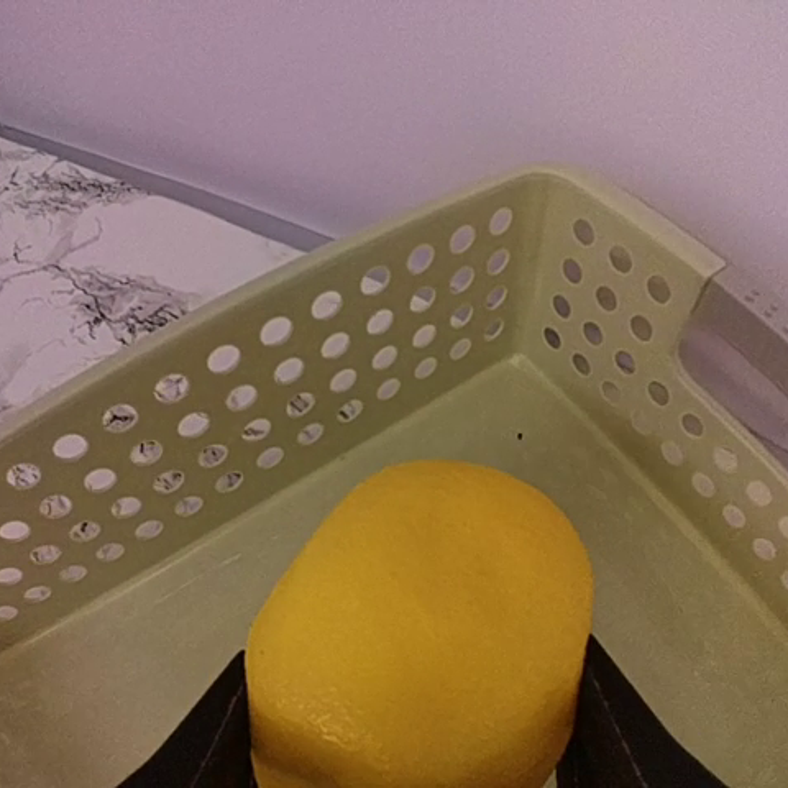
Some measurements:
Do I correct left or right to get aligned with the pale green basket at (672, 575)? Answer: Right
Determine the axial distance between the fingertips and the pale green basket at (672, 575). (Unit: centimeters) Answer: 5.7 cm
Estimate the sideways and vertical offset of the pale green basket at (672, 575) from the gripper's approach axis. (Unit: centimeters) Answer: Right 8.8 cm; down 3.7 cm
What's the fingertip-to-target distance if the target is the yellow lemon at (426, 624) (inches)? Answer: 1.0 in
